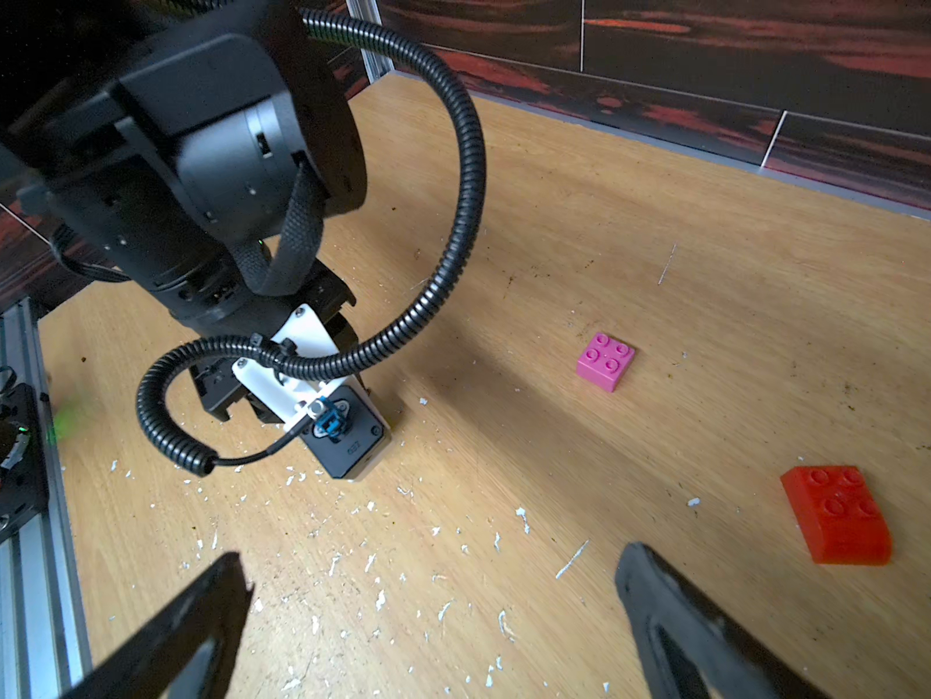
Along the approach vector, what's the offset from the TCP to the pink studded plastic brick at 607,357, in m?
Roughly 0.208 metres.
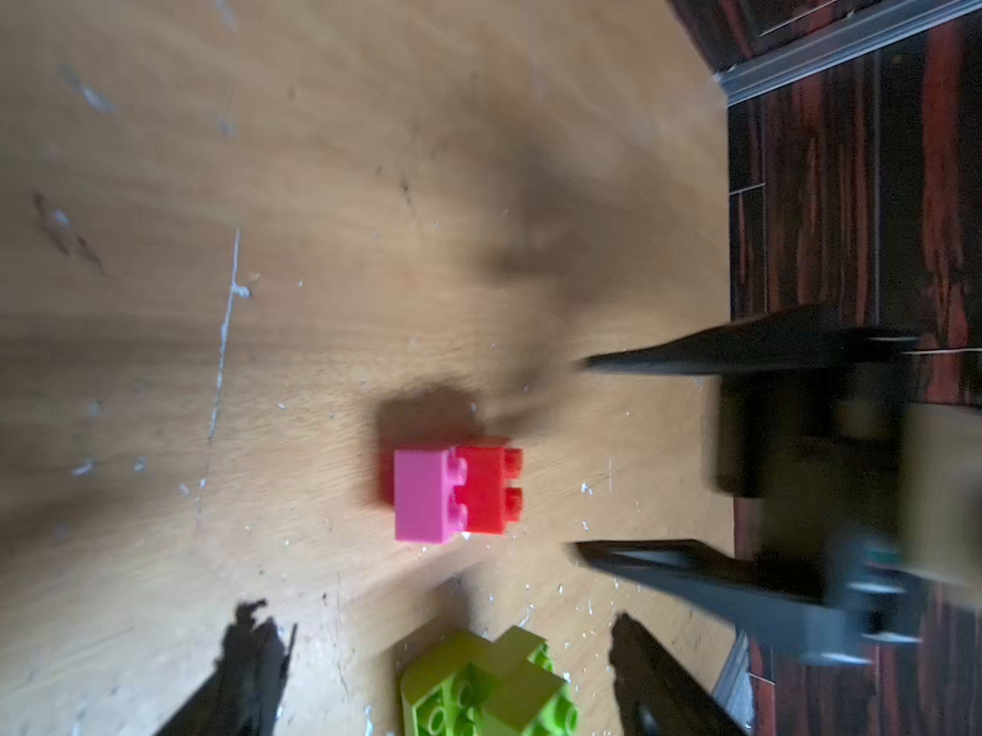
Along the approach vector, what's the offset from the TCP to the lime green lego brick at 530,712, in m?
Roughly 0.033 metres.
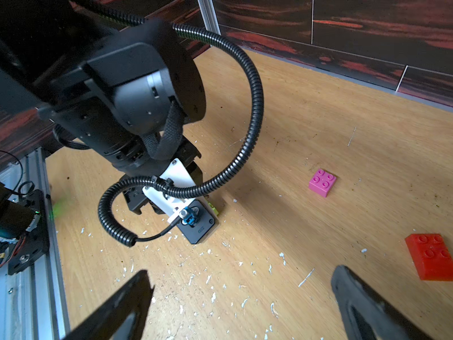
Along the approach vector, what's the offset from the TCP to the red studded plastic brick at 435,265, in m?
Roughly 0.092 metres.
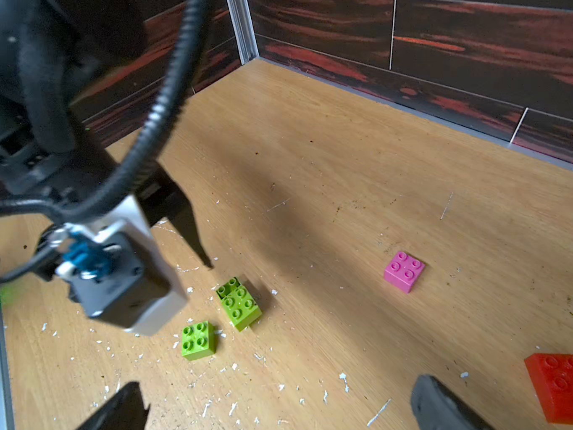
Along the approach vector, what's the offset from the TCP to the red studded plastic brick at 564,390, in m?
Roughly 0.090 metres.
